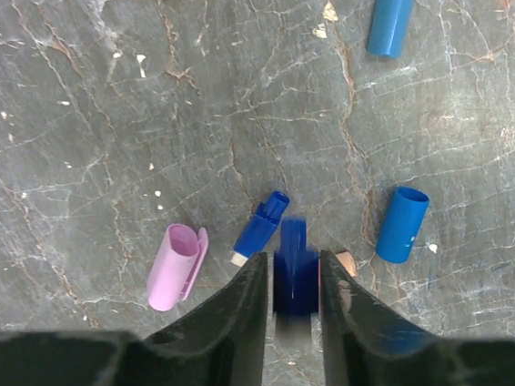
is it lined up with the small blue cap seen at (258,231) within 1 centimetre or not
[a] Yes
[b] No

[b] No

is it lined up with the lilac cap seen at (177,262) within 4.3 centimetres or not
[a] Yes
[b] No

[b] No

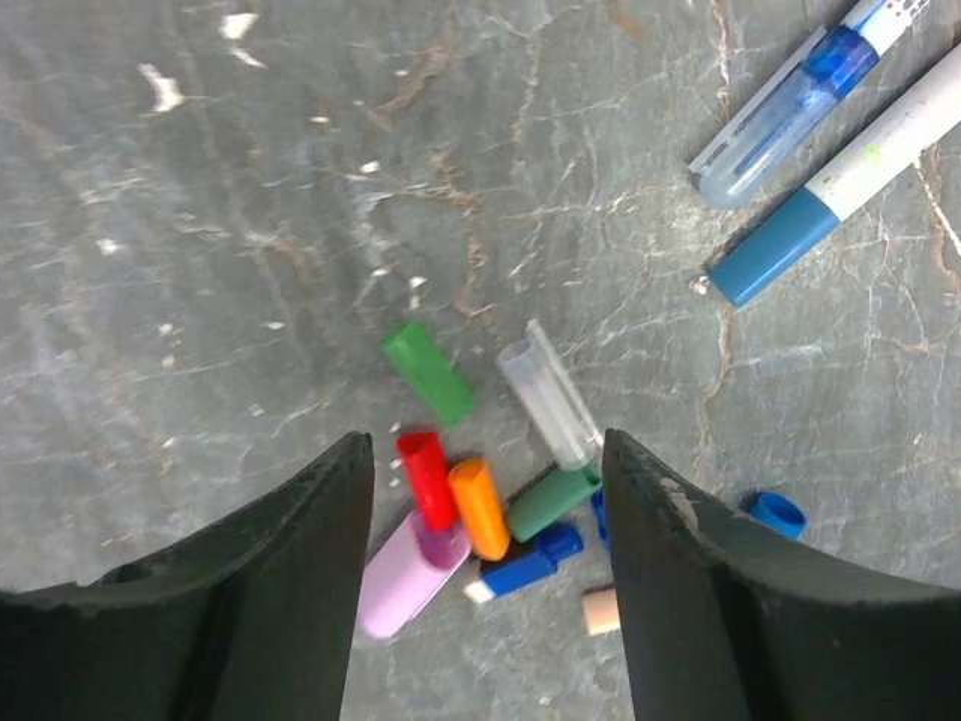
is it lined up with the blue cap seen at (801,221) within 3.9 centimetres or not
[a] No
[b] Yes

[a] No

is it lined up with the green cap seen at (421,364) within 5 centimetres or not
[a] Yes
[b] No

[a] Yes

